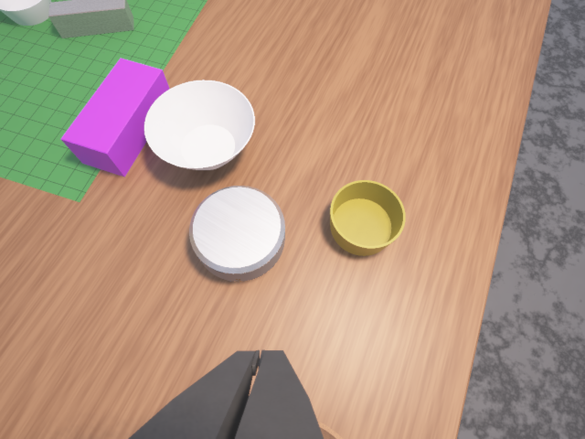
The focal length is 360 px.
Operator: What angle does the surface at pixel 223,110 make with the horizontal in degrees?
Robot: approx. 59°
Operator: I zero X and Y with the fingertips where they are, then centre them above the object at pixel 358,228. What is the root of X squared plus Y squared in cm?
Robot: approx. 15.6 centimeters
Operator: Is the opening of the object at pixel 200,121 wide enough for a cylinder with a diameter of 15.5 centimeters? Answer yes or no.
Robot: no
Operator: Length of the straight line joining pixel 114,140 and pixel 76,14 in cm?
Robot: approx. 21.0 centimeters
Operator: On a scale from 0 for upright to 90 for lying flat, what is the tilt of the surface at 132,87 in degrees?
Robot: approx. 90°
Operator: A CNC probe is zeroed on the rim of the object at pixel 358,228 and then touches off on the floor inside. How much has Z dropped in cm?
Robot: approx. 2.8 centimeters
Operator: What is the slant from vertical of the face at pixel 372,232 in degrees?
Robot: approx. 90°
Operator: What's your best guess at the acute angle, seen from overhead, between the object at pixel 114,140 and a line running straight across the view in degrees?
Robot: approx. 71°
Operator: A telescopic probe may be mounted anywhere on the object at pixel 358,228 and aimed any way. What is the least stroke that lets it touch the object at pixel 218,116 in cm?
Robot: approx. 9.6 centimeters
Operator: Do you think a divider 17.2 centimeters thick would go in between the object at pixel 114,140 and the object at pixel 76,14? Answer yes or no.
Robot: no
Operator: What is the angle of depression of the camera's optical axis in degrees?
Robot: approx. 66°
